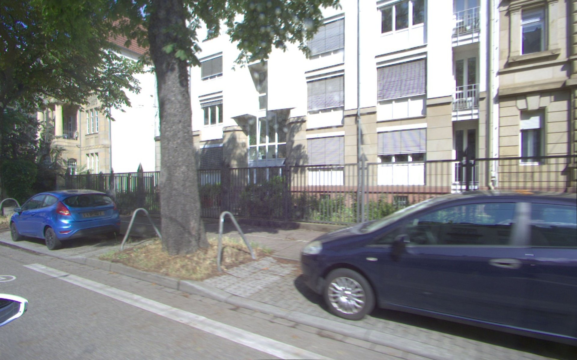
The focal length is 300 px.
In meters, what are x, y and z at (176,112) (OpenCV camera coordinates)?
(-2.18, -1.35, 5.71)

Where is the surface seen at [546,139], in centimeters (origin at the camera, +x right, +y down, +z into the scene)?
(950, -162, 1089)

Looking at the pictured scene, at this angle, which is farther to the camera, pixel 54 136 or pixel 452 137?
pixel 54 136

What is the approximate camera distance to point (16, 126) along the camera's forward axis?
21.3m

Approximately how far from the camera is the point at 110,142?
2696cm

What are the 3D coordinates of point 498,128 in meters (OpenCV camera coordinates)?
(8.16, -2.15, 11.50)

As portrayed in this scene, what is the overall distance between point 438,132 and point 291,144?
7.24m

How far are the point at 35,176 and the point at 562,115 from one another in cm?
3096

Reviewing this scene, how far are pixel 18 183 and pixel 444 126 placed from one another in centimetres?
2754

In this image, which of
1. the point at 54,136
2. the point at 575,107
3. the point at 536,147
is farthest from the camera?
the point at 54,136

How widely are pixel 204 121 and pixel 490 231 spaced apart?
19.1 m

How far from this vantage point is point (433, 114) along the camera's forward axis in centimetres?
1264

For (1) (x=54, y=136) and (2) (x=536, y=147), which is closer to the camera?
(2) (x=536, y=147)

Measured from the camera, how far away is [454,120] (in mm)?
12265

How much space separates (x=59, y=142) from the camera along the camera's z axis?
90.3 feet

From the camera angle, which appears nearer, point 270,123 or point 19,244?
point 19,244

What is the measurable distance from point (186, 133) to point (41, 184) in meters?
29.5

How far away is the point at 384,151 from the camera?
1374 cm

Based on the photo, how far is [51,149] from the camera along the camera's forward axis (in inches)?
1021

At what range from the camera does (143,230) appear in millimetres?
9636

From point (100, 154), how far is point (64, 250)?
75.9 feet

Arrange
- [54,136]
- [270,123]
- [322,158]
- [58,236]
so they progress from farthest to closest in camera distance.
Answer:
[54,136] → [270,123] → [322,158] → [58,236]

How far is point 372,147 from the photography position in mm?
14005
